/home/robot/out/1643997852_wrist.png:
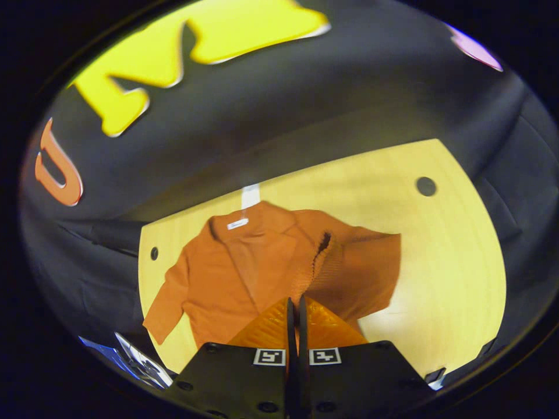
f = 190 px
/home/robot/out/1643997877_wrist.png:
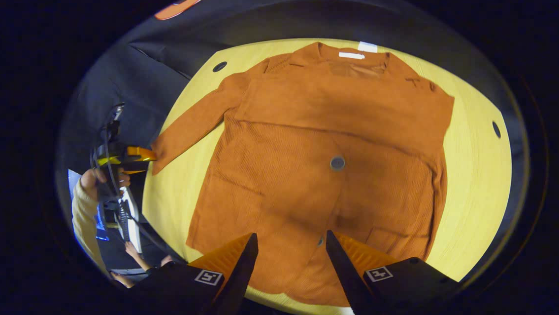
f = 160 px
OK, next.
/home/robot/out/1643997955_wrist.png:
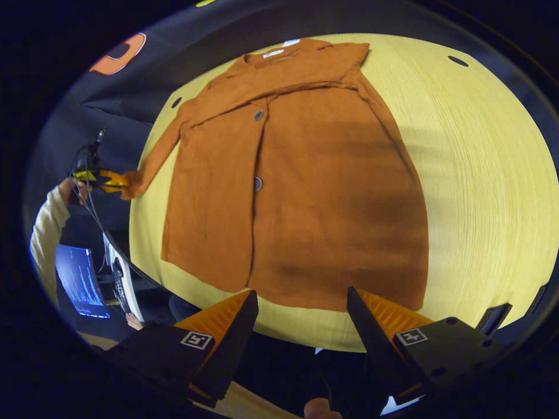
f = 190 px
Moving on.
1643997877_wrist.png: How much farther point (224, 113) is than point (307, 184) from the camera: 3.7 inches.
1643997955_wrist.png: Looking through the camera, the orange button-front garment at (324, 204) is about 8.4 inches away.
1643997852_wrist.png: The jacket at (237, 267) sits 15.8 inches from the camera.
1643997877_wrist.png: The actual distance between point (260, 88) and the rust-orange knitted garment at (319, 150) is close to 7.6 inches.
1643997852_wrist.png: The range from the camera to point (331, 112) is 10.7 inches.
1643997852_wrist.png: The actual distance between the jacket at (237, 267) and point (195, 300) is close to 6.8 inches.
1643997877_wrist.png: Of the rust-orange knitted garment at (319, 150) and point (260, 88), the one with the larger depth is point (260, 88).
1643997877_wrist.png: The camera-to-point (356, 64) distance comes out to 9.9 inches.
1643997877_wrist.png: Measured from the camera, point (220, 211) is 10.5 inches away.
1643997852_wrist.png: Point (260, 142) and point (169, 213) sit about 17.9 inches from each other.
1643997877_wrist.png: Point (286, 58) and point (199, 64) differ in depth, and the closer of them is point (286, 58).
